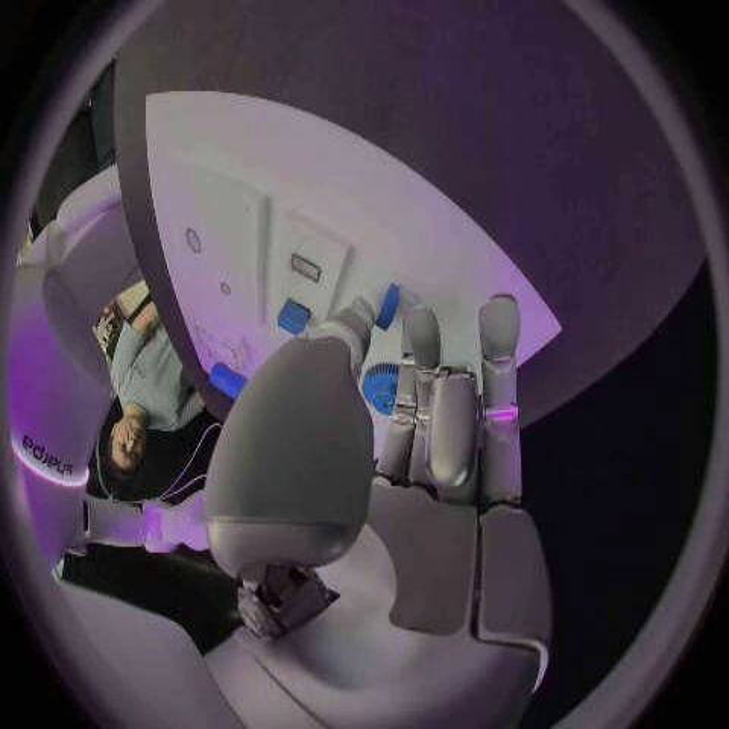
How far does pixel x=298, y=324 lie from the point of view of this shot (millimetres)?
159 mm
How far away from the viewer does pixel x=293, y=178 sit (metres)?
0.11 m
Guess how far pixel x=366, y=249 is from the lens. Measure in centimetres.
13 cm
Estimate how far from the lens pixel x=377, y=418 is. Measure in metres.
0.27 m
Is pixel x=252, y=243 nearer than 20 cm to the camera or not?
yes
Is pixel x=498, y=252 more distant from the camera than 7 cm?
yes
